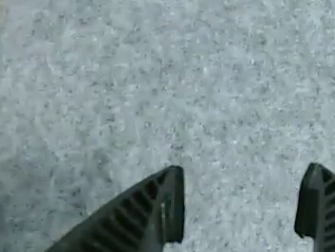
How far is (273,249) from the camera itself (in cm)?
20.9

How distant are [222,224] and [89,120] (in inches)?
2.95

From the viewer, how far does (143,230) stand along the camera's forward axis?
0.341 ft

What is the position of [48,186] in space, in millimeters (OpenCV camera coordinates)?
(-49, 25, 208)

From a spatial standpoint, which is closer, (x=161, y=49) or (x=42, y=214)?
(x=42, y=214)

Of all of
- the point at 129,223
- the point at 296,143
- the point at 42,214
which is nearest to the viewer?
the point at 129,223

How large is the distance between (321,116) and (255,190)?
0.053 metres

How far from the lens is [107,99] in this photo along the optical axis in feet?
0.731

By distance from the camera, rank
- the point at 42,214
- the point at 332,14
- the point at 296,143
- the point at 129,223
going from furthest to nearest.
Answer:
the point at 332,14
the point at 296,143
the point at 42,214
the point at 129,223

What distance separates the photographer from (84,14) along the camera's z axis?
0.235 metres

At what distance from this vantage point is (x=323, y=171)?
12.0cm

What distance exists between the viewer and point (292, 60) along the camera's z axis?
0.239 metres

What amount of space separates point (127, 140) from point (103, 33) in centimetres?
5.5

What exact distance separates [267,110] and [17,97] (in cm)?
11.6

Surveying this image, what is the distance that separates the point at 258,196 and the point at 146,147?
5.6cm

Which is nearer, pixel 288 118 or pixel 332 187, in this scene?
pixel 332 187

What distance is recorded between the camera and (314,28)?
0.247 m

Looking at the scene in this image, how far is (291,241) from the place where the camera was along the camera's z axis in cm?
21.1

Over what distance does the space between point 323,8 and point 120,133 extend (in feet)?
0.430

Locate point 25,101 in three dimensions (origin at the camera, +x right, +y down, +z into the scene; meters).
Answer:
(-0.062, -0.011, 0.219)

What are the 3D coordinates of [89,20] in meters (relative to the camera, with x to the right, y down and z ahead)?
(-0.038, -0.052, 0.235)

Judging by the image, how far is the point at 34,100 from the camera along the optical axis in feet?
0.719
